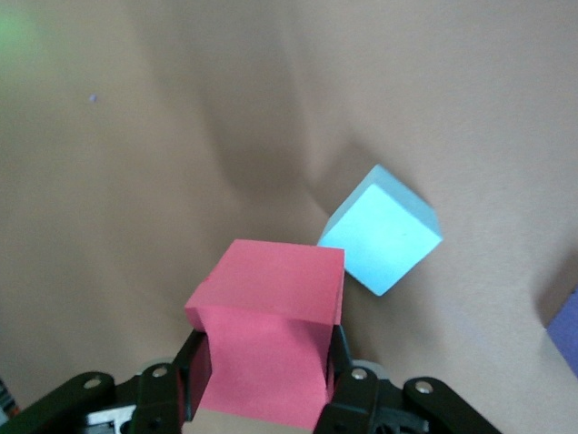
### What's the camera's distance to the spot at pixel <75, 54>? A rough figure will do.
The camera is 31 centimetres from the spot at pixel <75, 54>.

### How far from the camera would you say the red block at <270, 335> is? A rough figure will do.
13 centimetres from the camera.

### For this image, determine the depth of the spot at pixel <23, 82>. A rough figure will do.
Around 33 centimetres.

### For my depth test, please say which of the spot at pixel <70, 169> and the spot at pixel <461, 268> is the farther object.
It's the spot at pixel <70, 169>.

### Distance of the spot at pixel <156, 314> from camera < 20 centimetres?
No

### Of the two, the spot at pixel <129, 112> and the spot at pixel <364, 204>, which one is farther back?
The farther one is the spot at pixel <129, 112>.

